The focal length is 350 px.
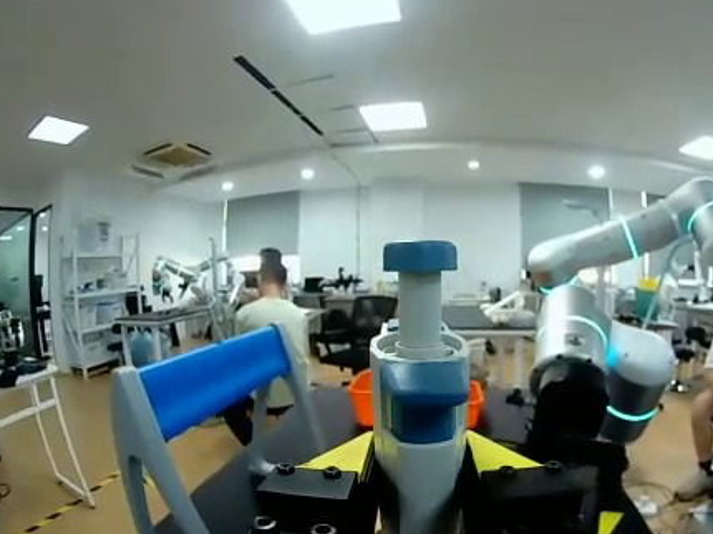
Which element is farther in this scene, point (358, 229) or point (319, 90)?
point (358, 229)

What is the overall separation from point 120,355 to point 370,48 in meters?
4.266

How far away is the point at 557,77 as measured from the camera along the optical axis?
220.2cm

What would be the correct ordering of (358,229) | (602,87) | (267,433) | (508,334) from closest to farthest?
1. (267,433)
2. (508,334)
3. (602,87)
4. (358,229)

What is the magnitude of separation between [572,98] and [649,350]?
310.0 cm

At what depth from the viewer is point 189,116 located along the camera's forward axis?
2.934 meters

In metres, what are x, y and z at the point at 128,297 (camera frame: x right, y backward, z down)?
(-3.385, -4.386, 0.337)

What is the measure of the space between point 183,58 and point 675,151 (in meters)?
5.217

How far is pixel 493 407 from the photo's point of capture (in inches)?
30.63

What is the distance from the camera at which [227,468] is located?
1.762ft

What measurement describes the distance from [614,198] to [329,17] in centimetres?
549.7

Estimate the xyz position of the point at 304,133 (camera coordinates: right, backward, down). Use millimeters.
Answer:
(-624, -3753, -1500)

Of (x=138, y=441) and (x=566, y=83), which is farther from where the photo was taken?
(x=566, y=83)

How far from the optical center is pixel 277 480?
7.0cm

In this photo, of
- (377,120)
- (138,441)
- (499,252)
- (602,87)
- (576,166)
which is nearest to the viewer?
(138,441)

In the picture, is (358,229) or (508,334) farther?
(358,229)

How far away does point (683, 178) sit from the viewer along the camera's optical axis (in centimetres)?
342.3

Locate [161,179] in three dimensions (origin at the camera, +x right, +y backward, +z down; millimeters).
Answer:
(-2840, -4427, -1294)

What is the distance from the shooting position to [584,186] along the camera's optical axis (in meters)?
4.955

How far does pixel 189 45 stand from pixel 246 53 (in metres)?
0.427

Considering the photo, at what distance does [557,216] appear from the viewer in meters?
5.074

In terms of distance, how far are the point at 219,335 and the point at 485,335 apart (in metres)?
2.231

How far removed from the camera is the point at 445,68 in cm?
238.6
